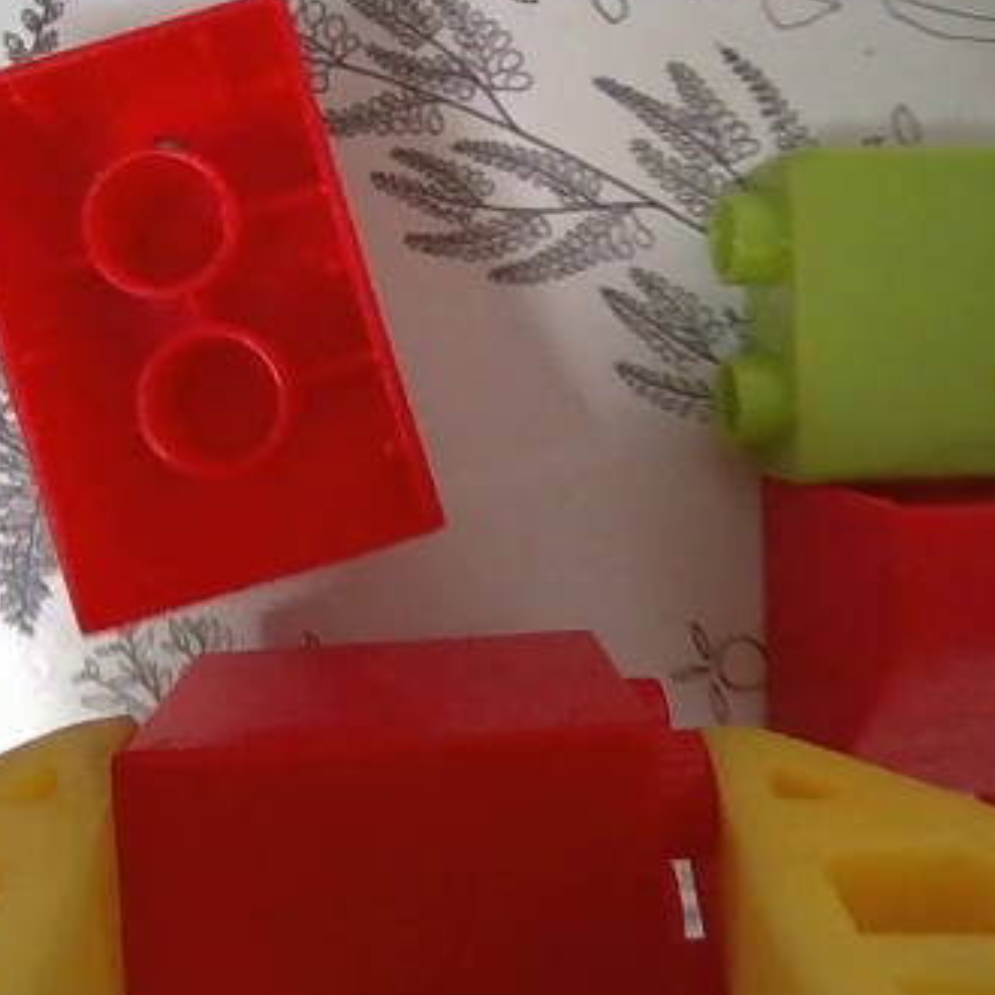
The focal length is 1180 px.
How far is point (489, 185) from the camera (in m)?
0.12
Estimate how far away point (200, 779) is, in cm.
8.1
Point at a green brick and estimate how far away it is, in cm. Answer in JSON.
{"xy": [969, 309], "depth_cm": 10.9}
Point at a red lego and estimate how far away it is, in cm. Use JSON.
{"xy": [143, 182], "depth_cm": 9.8}
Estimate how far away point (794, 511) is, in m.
0.12
